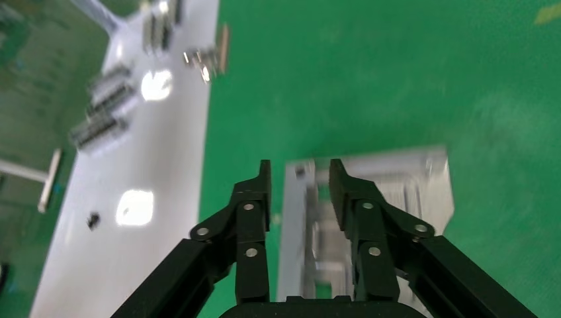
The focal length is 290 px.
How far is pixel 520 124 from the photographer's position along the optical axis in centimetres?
18.6

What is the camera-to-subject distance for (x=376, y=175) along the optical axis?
212 mm

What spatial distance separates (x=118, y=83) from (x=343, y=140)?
2.083 ft

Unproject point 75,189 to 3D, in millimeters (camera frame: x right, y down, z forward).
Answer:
(-427, 57, 592)

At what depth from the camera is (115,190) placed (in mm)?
531

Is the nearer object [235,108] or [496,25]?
[496,25]

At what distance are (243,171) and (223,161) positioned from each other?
2.8cm

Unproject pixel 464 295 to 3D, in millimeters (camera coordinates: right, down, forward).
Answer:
(53, 38, 82)

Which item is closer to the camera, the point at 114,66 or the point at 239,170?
the point at 239,170

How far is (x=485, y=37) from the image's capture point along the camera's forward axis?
216 mm

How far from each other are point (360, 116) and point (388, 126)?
0.080 ft

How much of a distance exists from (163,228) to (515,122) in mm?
439

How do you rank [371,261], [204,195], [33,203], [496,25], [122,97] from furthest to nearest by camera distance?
1. [33,203]
2. [122,97]
3. [204,195]
4. [496,25]
5. [371,261]

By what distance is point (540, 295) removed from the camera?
15.4cm

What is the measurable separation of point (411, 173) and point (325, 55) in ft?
0.475

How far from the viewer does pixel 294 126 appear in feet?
0.867

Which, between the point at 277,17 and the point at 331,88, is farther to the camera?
the point at 277,17

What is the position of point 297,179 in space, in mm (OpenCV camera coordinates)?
(12, 13, 212)

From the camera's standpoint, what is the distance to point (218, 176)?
0.283 metres

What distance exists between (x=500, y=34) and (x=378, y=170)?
0.136 meters

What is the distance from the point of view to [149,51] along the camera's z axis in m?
0.657

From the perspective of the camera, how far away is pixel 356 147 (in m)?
0.230

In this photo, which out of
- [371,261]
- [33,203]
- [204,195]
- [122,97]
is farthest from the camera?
[33,203]
